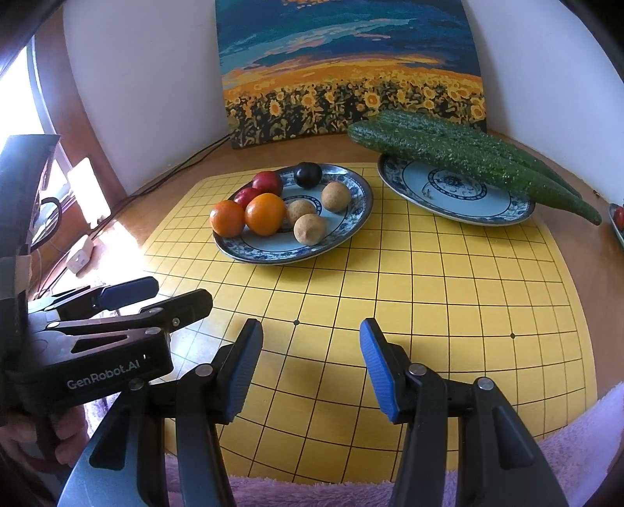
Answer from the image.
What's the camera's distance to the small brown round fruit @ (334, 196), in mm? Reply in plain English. 192 millimeters or so.
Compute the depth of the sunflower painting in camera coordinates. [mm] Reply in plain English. 317 millimeters from the camera.
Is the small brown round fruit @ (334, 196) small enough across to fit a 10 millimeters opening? no
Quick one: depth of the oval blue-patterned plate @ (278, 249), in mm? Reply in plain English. The camera is 189 millimeters from the oval blue-patterned plate @ (278, 249).
